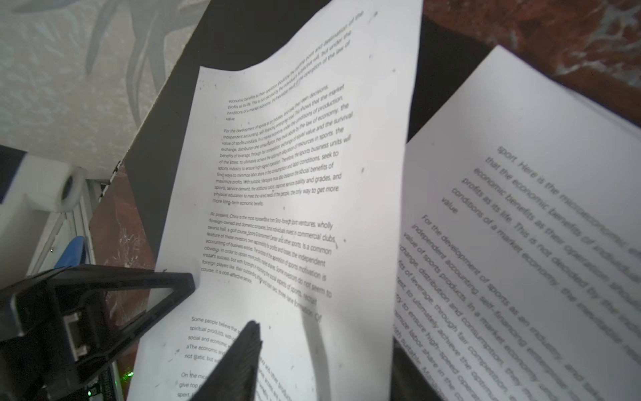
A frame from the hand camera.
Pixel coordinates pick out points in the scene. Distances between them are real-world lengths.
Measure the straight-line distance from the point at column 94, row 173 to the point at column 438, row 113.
54.6 centimetres
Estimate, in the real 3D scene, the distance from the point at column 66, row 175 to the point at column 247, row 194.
11.7 centimetres
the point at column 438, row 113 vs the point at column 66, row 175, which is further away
The point at column 66, row 175
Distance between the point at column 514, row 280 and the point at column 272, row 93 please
18.6 centimetres
